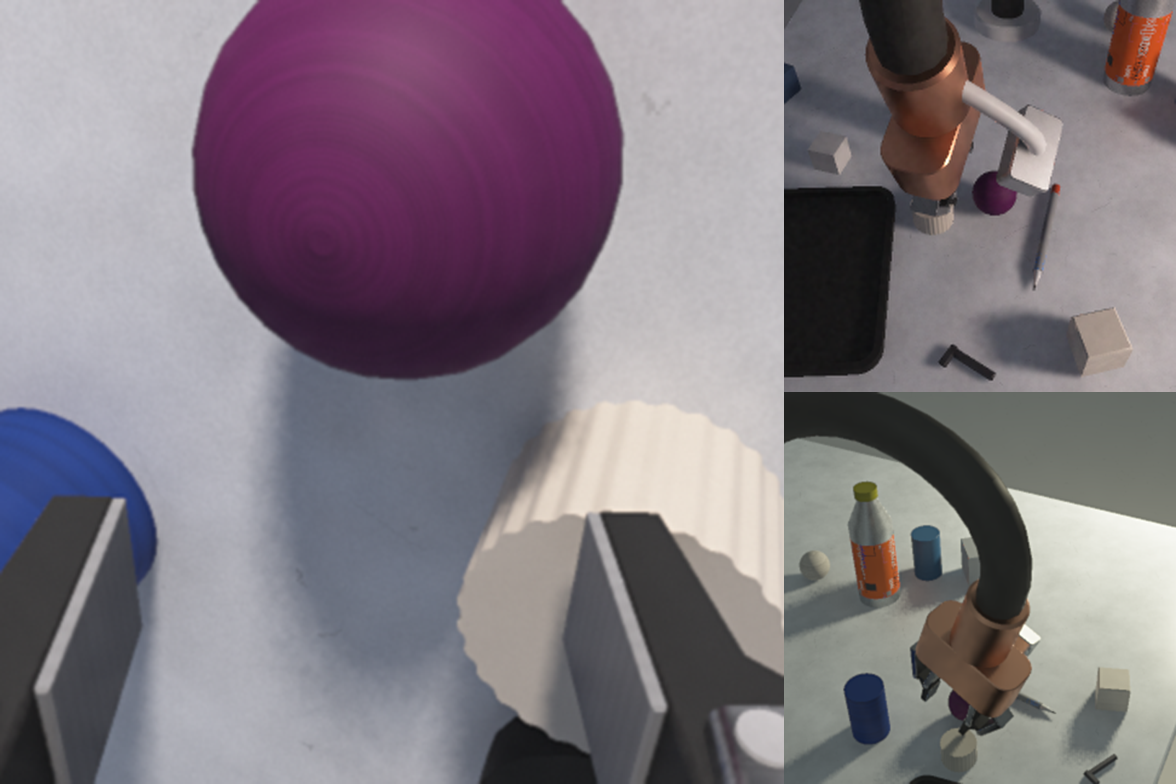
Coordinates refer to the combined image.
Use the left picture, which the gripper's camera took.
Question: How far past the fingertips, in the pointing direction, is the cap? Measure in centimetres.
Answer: 1.3 cm

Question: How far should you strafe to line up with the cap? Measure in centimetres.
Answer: right: 3.1 cm

